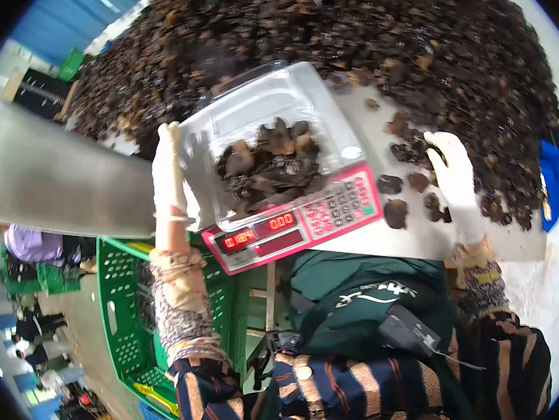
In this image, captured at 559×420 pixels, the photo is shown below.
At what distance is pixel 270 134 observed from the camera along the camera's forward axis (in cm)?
26.2

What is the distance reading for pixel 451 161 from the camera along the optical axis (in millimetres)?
235

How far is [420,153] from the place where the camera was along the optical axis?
0.32 metres

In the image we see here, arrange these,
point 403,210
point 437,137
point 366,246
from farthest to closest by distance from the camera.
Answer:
point 366,246, point 403,210, point 437,137

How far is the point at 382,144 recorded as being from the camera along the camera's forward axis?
0.38m

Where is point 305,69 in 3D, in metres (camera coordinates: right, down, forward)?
(0.045, -0.248, 0.318)

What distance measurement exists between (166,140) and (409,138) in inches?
16.52

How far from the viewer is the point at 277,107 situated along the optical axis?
0.30 metres

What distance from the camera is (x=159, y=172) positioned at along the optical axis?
0.25 metres

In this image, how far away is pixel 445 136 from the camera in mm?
258

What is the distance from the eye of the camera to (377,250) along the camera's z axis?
376 mm

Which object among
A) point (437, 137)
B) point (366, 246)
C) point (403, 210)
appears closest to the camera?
point (437, 137)

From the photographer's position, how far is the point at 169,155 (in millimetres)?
240

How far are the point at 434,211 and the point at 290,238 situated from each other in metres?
0.28

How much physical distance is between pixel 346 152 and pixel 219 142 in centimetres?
20.3

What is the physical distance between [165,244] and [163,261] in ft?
0.07

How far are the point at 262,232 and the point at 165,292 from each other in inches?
7.20

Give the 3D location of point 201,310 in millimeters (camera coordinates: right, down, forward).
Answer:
(-113, 144, 272)

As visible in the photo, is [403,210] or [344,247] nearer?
[403,210]

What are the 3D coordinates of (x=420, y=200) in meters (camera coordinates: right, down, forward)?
(0.269, -0.019, 0.346)

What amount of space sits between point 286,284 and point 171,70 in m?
0.56

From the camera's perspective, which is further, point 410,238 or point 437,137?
point 410,238
